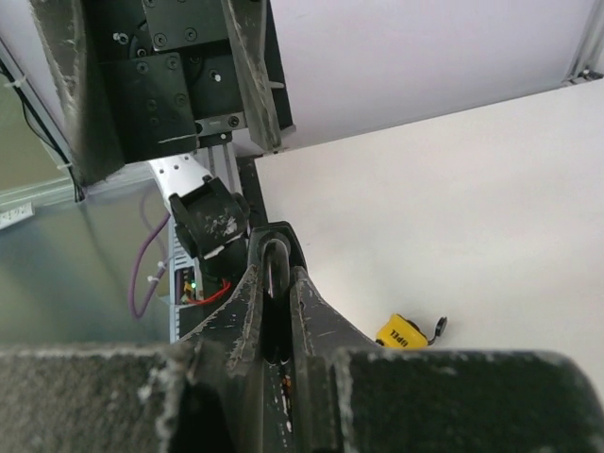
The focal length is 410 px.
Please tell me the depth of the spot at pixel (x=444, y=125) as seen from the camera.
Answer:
29.4 in
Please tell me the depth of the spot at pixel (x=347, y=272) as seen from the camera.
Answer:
21.8 in
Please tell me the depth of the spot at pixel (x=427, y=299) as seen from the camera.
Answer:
20.2 in
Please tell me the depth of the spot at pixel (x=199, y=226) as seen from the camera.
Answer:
18.0 in
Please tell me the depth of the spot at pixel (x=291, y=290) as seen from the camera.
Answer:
4.6 in
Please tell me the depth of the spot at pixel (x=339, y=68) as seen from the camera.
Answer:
29.0 in
